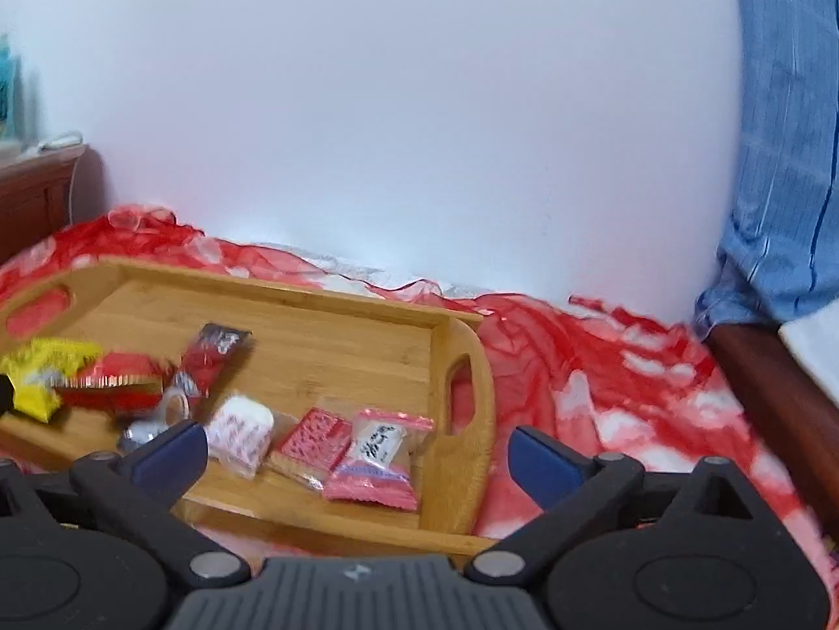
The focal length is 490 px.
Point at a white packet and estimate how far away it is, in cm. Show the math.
Position in the image: (241, 431)
Edges: (210, 419), (268, 448)
Span in the image = √((268 - 210)² + (448 - 419)²) = 65 px
Physical span ≈ 3.6 cm
Depth = focal length · physical span / span in the image = 490 · 3.6 / 65 = 27.1 cm
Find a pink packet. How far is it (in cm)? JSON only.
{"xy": [375, 467], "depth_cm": 23.8}
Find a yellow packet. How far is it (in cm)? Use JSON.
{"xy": [40, 375], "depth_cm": 26.9}
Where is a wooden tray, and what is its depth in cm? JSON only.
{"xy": [339, 336], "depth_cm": 40.1}
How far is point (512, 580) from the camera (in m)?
0.054
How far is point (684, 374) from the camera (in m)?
0.452
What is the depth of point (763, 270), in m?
0.445
